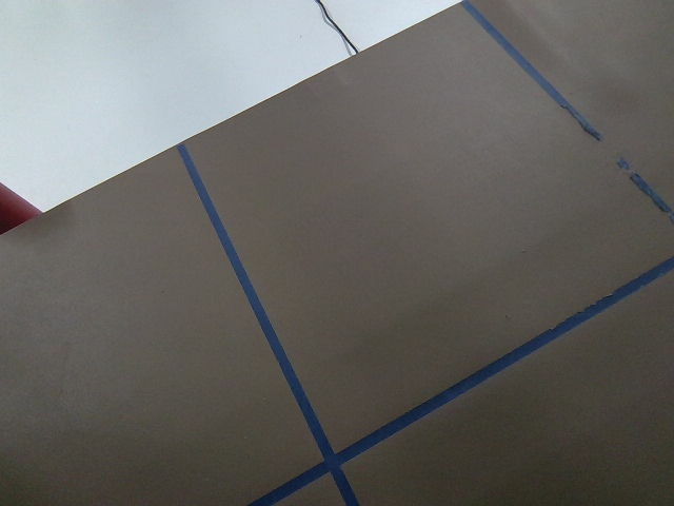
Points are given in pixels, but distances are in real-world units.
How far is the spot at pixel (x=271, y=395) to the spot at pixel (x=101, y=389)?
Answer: Around 17.2 cm, point to point.
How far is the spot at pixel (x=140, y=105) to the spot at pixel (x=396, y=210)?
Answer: Around 48.0 cm, point to point.
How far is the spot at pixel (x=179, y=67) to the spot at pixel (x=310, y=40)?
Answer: Around 21.4 cm, point to point.
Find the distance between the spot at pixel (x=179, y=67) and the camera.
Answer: About 78.4 cm from the camera.
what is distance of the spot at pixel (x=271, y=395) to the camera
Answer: Around 46.1 cm.
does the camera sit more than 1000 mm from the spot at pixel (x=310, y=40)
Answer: No.
